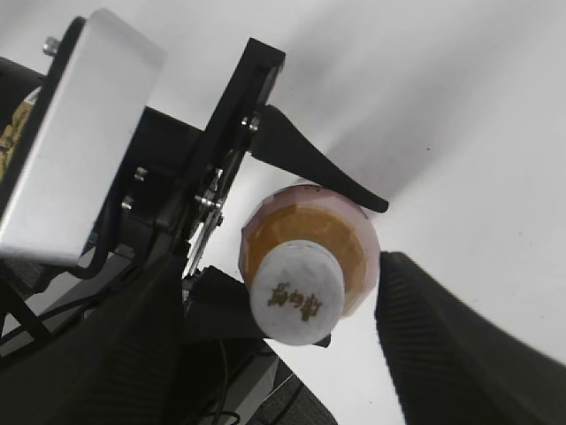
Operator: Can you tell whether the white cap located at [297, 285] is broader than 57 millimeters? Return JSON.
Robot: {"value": false}
